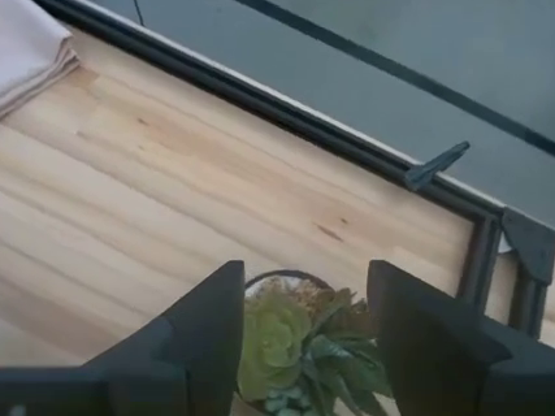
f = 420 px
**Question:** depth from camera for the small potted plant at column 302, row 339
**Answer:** About 28.5 cm

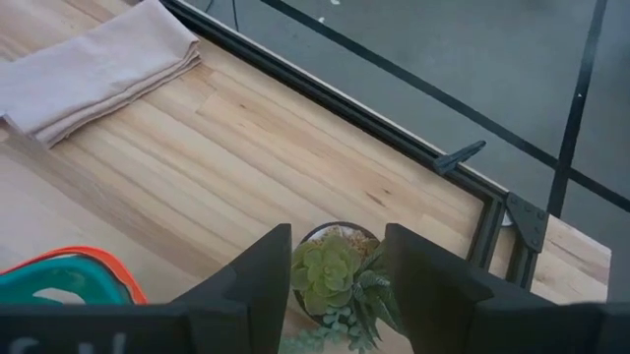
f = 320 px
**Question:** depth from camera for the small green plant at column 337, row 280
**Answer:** About 28.4 cm

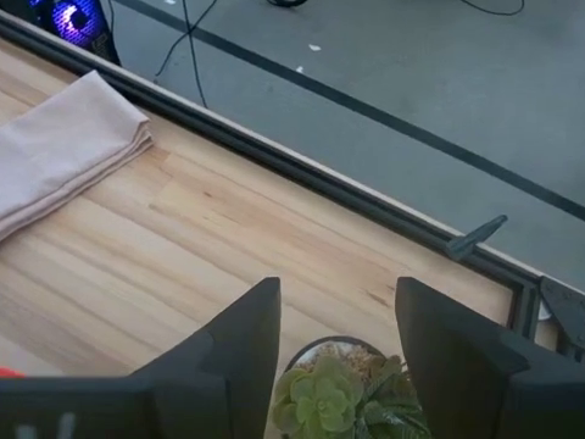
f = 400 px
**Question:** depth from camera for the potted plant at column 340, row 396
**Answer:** About 28.0 cm

